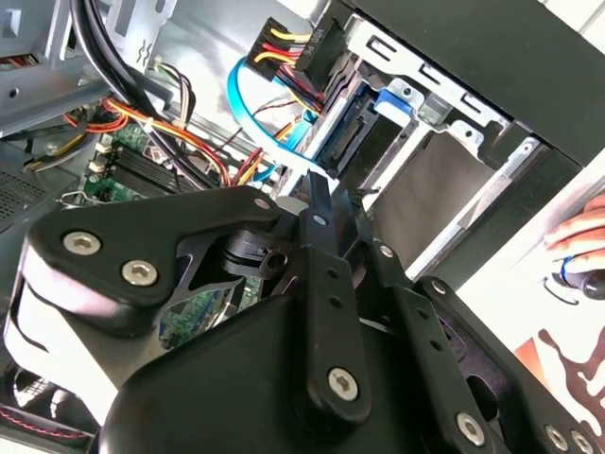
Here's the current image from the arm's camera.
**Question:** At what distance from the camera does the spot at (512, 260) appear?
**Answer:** 39.3 cm.

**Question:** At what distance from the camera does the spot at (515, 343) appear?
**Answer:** 44.8 cm.

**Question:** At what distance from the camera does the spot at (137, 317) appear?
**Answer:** 6.6 cm.

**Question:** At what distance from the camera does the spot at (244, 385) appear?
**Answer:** 6.3 cm.

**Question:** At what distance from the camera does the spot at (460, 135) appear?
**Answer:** 17.4 cm.

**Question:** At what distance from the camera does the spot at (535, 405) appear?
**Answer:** 8.3 cm.

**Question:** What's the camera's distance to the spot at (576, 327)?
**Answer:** 42.8 cm.

